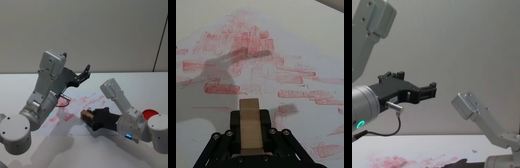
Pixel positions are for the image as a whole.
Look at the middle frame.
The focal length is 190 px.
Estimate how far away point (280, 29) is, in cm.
28.4
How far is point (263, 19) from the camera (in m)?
0.299
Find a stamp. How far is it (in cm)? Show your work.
Pixel: (248, 107)
Opposite edges: (240, 126), (260, 126)
Apparent size = 260 - 240 = 20 px
Physical size ~ 1.7 cm
Depth = focal length * physical size / apparent size = 190 * 1.7 / 20 = 16.1 cm
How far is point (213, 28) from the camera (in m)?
0.287
